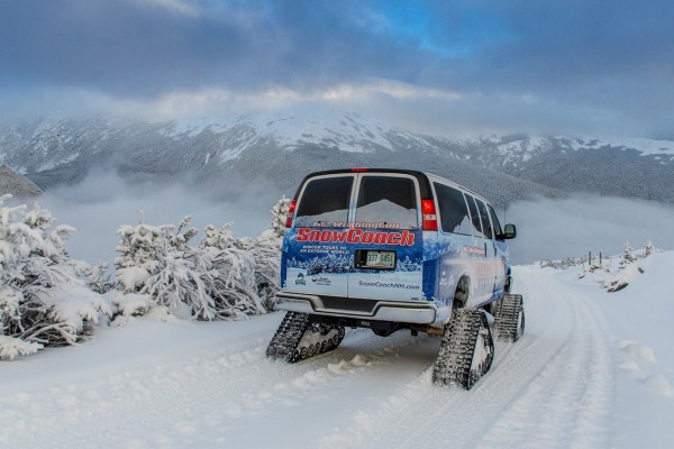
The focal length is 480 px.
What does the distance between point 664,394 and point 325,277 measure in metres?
3.86

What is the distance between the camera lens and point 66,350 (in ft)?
20.0

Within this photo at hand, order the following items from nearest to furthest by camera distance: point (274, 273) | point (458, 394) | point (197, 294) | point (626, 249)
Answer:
point (458, 394) < point (197, 294) < point (274, 273) < point (626, 249)

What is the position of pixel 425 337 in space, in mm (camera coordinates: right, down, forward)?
(1567, 2007, 8562)

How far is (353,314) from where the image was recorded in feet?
18.4

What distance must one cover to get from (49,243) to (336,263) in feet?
12.1

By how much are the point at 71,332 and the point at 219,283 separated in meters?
3.57

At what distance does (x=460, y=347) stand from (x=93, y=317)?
4593 millimetres

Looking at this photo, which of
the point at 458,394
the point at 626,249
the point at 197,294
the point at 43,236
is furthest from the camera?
the point at 626,249

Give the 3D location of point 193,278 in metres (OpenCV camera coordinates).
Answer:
(-2.58, 0.98, 8.68)

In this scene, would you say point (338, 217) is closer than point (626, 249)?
Yes

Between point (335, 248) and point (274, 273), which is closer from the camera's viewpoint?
point (335, 248)

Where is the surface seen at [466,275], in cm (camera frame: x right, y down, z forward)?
(174, 69, 646)

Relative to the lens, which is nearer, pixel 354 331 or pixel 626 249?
pixel 354 331

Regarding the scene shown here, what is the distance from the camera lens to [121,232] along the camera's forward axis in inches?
314

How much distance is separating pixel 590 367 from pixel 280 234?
8.60 meters

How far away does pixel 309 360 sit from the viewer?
21.2 feet

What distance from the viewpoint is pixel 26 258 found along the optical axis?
6.04 metres

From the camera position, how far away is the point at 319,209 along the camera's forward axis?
19.9 ft

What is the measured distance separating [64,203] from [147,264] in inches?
187

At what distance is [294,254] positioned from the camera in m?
6.00

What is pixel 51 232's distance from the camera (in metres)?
6.27

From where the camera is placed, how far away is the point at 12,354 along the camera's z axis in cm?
529
